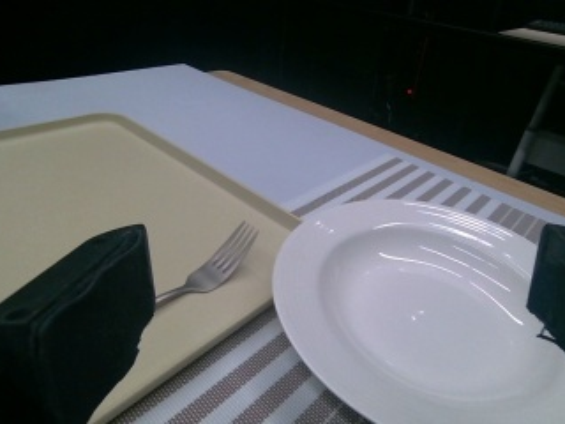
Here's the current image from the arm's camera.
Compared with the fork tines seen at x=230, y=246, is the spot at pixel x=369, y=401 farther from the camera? No
